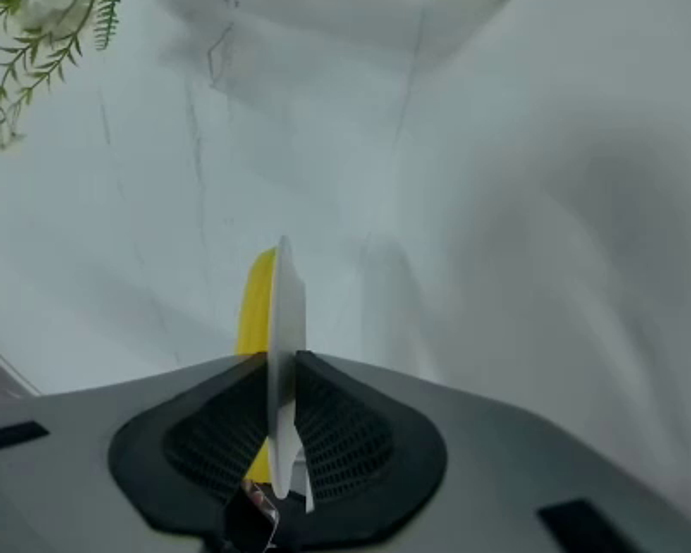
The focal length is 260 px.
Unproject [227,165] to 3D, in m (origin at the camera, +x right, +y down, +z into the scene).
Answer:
(-0.124, -0.118, 0.242)

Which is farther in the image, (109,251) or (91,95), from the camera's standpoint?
(109,251)

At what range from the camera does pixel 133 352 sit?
0.49 meters

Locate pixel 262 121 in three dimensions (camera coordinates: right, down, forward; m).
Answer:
(-0.078, -0.152, 0.216)

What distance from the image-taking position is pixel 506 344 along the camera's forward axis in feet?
0.40

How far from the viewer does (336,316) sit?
1.410 ft

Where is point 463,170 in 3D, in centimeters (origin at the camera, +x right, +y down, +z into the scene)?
(7.8, -6.4, 15.7)

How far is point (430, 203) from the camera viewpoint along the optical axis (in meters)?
0.20

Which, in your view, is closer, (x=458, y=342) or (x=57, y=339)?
(x=458, y=342)

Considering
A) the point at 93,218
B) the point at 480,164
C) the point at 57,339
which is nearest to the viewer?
the point at 480,164

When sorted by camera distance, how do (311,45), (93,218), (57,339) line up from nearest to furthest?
(311,45), (93,218), (57,339)

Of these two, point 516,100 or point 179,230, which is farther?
point 179,230

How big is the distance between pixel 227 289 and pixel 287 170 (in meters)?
0.21

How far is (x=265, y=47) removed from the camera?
0.17 metres

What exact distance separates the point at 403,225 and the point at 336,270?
0.14 metres

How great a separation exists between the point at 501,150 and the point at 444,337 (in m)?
0.12

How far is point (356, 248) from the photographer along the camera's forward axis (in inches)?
13.33

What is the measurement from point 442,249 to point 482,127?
8.2cm

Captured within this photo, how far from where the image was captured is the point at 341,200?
0.947ft

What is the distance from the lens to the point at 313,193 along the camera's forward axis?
0.914 feet

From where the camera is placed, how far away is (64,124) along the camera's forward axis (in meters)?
0.16

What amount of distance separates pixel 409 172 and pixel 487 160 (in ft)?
0.32

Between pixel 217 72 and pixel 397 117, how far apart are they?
0.18 metres
